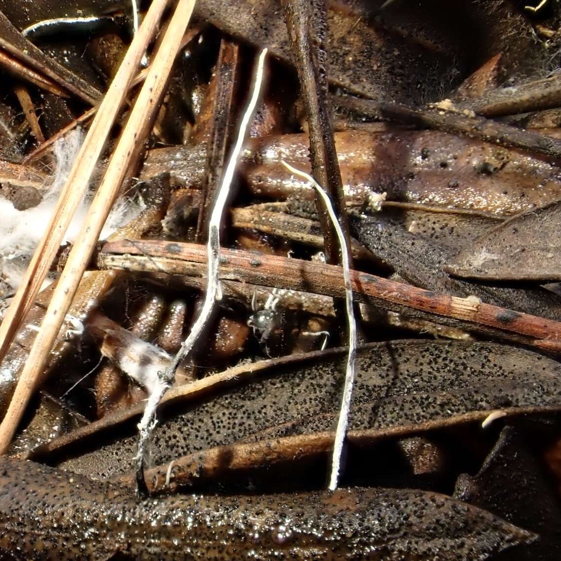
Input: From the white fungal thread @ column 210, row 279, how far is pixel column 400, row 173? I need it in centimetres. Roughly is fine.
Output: 3 centimetres
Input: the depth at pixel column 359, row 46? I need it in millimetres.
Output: 71 millimetres
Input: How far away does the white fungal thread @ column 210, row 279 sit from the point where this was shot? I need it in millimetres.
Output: 49 millimetres
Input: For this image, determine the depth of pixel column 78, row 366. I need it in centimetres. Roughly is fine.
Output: 6 centimetres
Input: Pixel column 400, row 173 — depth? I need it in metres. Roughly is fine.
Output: 0.06 metres
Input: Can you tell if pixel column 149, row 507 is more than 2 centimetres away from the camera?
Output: yes
